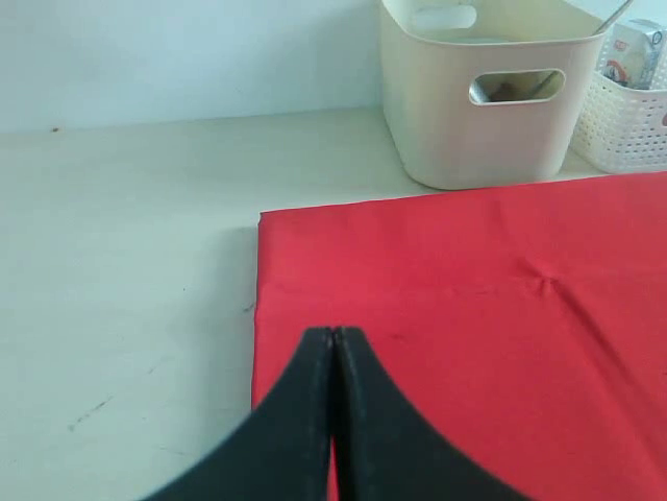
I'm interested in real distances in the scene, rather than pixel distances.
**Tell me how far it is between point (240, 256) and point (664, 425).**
30.5 centimeters

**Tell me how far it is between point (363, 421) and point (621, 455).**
25.7 centimeters

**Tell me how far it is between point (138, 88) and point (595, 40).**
48.9 centimeters

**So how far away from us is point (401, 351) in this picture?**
32.9 centimeters

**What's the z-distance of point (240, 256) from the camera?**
42.4 centimeters

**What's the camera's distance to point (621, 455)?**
27.0 centimeters

